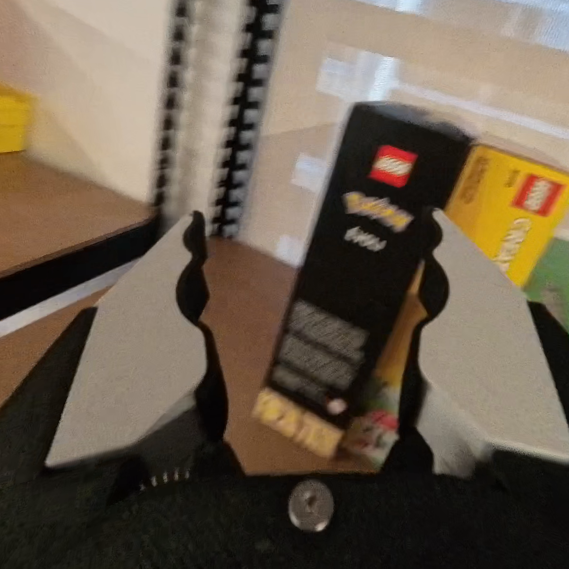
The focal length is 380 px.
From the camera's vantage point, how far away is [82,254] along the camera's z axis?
52.7 centimetres

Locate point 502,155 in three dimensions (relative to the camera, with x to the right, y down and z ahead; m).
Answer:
(0.126, -0.075, 0.198)

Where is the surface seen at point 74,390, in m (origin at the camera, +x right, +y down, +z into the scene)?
(-0.037, 0.018, 0.076)

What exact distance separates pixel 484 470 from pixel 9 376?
0.37 metres

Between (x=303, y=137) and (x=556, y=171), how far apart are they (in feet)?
1.22

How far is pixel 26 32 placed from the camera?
64.8cm

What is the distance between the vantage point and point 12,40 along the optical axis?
66.7 centimetres

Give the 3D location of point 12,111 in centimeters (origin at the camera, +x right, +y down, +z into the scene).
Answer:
(-46.5, -30.8, 67.3)

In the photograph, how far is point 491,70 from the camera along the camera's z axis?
39.2 centimetres

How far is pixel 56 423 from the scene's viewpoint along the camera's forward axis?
7.1 cm

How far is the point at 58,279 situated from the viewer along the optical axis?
1.681 ft

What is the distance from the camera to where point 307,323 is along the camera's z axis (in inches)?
11.16

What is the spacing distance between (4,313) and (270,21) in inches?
18.62

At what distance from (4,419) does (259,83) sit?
1.713 feet

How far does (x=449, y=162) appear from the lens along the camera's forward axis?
7.76 inches

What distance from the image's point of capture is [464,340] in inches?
3.06
